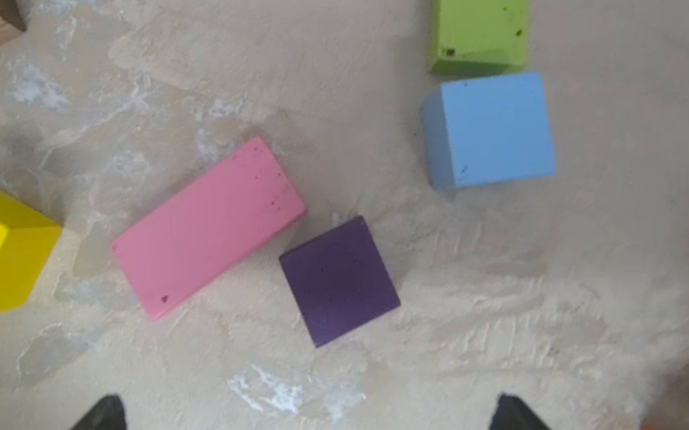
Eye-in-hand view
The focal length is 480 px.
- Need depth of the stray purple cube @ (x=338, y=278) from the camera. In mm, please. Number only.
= 161
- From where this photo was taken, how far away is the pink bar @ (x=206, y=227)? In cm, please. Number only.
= 16
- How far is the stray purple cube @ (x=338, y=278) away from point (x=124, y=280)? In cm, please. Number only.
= 8
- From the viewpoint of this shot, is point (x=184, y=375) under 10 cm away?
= No
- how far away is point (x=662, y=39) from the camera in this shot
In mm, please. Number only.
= 183
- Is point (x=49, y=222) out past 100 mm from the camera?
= Yes
